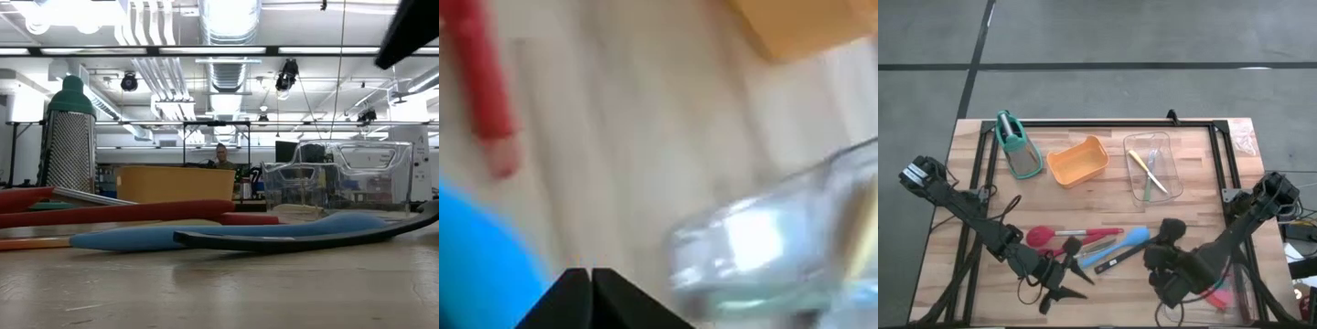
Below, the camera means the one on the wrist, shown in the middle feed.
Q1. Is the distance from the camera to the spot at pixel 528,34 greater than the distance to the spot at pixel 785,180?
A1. no

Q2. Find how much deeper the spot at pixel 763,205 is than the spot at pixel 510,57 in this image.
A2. ~9.0 centimetres

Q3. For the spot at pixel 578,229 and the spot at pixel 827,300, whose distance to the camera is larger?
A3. the spot at pixel 827,300

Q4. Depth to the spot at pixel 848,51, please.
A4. ~50.0 centimetres

